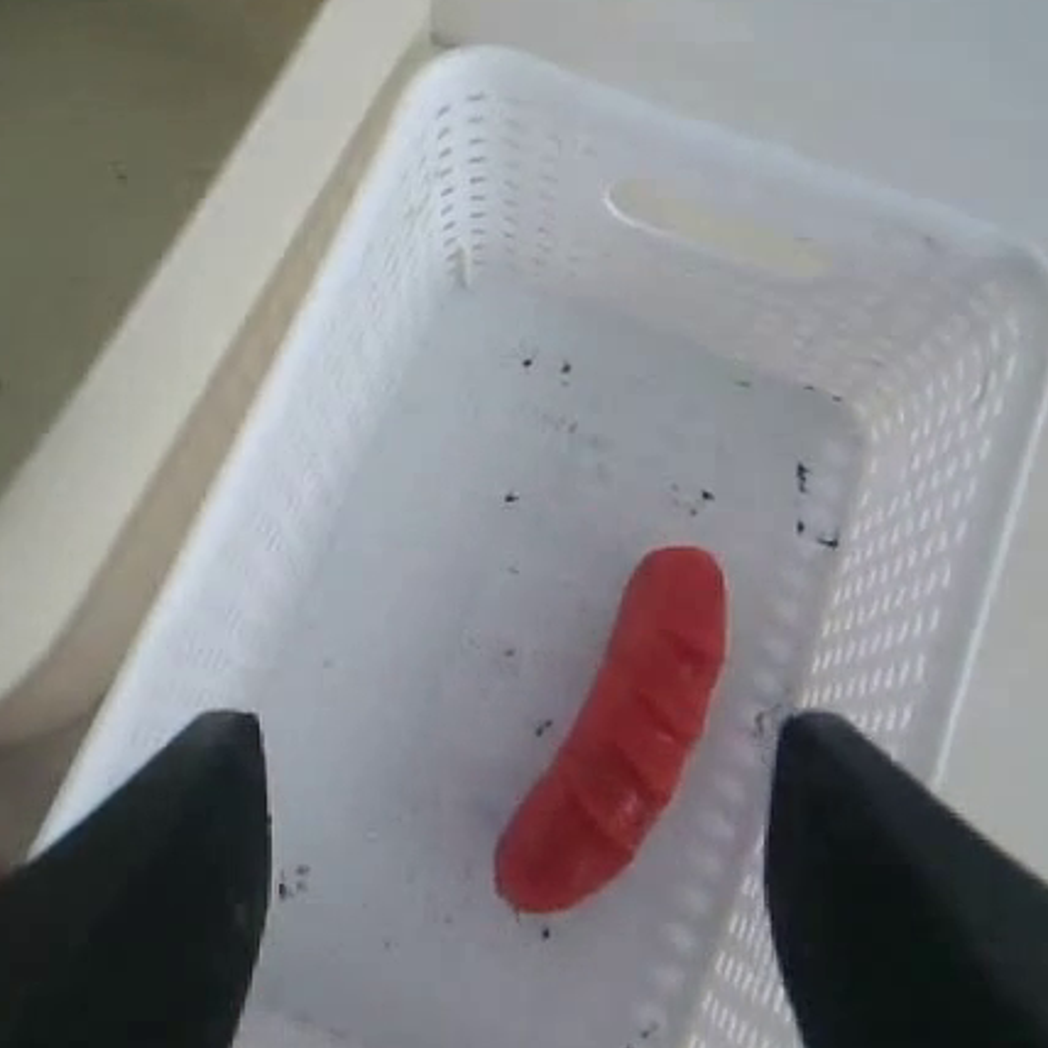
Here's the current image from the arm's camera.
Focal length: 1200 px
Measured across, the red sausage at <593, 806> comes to 0.027 m.
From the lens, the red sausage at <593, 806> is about 0.280 m away.
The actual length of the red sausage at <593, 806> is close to 0.093 m.
